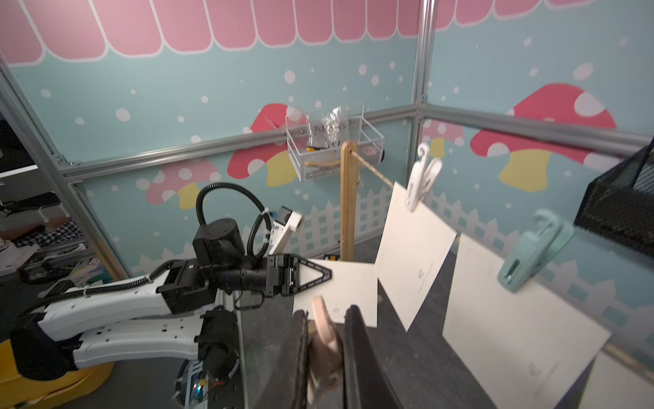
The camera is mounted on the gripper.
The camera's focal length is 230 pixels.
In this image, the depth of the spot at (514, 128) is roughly 54.9 centimeters.
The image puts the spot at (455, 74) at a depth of 68.1 centimeters.
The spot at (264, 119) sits 64.8 centimeters from the camera.
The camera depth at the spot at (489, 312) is 19.0 centimeters.
